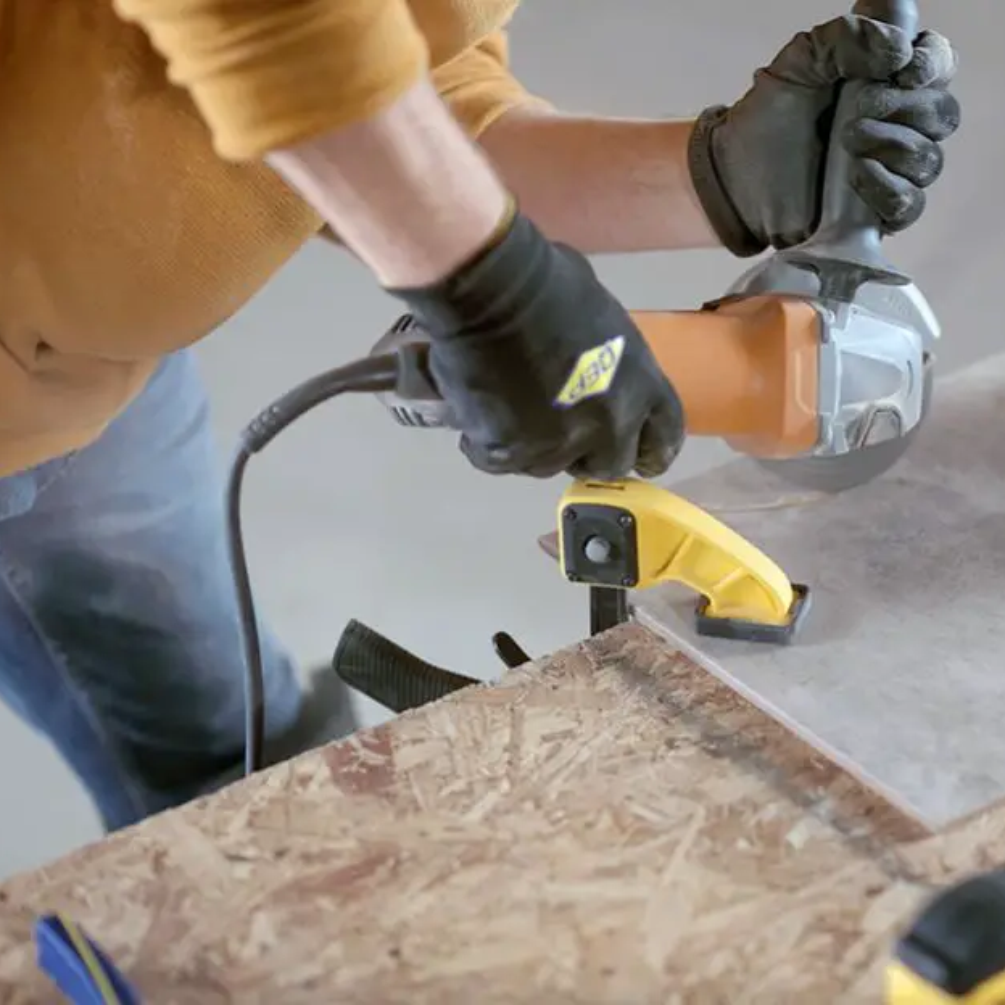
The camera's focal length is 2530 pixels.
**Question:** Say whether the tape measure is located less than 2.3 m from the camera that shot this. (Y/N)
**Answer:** Y

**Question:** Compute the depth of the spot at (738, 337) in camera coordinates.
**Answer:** About 1.44 m.

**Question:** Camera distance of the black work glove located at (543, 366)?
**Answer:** 1.28 m.

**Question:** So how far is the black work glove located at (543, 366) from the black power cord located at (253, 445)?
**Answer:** 0.18 m

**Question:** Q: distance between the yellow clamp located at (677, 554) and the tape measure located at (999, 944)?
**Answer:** 0.38 m

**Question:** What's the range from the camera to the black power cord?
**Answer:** The black power cord sits about 1.35 m away.

